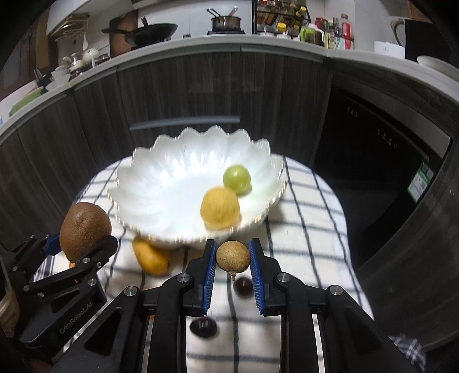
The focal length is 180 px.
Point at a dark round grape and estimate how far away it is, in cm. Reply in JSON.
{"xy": [203, 326], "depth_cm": 15.1}
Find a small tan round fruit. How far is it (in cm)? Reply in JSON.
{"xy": [233, 257], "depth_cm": 10.5}
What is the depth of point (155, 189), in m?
0.321
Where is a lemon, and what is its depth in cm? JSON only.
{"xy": [220, 209], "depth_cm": 22.4}
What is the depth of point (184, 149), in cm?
37.7
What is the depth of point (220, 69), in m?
0.604
